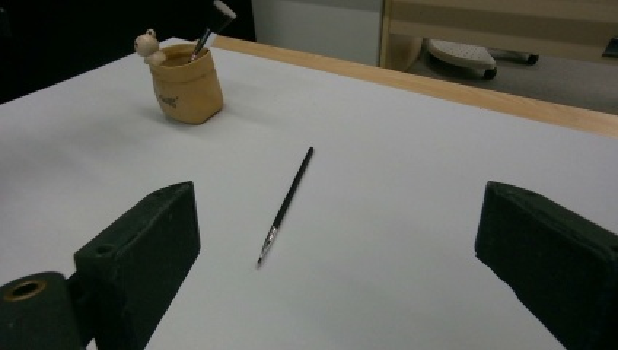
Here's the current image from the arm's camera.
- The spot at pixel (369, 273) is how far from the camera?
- 23.2 cm
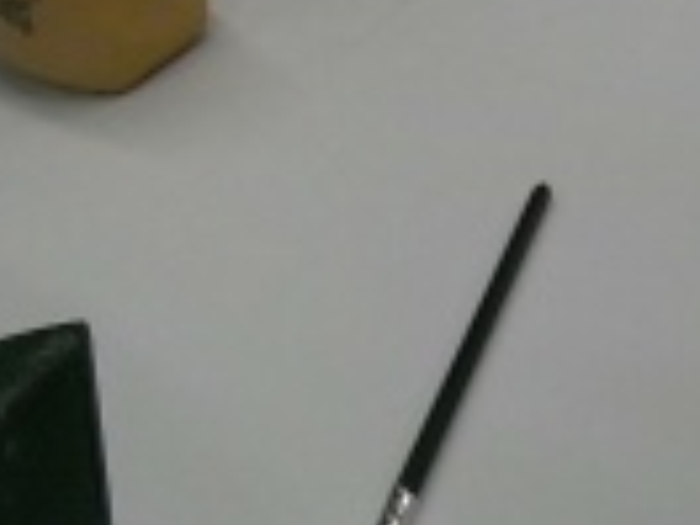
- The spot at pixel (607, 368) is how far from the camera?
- 27.7 cm
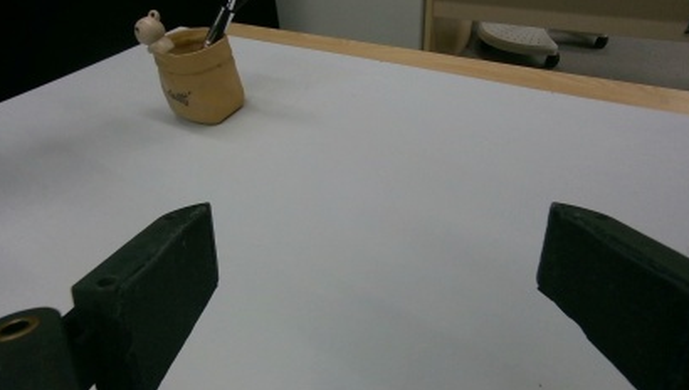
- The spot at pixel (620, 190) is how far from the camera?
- 26.7 cm
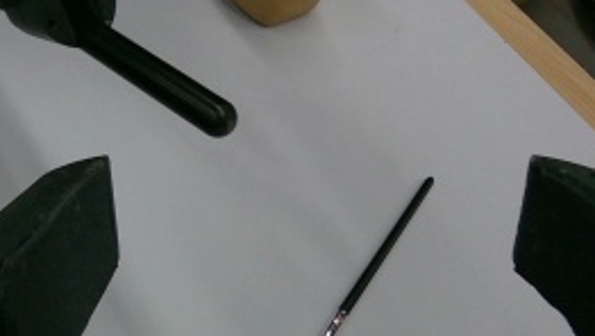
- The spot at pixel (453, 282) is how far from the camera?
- 29.1 cm
